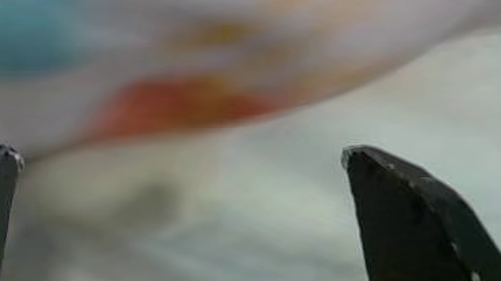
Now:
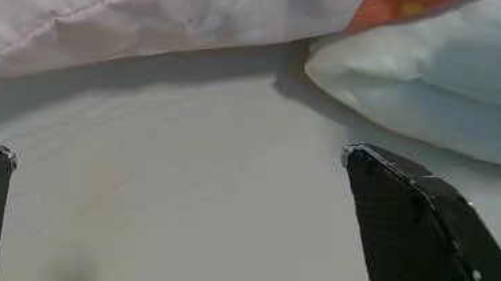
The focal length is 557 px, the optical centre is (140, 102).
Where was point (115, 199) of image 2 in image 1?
out of view
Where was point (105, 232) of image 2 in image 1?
out of view
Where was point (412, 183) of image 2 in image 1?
on the gripper
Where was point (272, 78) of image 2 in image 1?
out of view
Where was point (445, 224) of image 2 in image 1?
on the gripper
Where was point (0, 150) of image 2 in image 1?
on the gripper
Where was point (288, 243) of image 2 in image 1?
out of view
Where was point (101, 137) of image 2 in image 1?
out of view
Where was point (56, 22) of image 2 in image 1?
out of view
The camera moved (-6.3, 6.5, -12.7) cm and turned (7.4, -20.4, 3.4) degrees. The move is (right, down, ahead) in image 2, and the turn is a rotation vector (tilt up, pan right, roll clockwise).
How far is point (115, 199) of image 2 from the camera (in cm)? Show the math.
In image 1: out of view, so can't triangulate
Depth ≈ 30.1 cm
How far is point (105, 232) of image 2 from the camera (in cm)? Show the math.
In image 1: out of view, so can't triangulate
Depth ≈ 29.3 cm
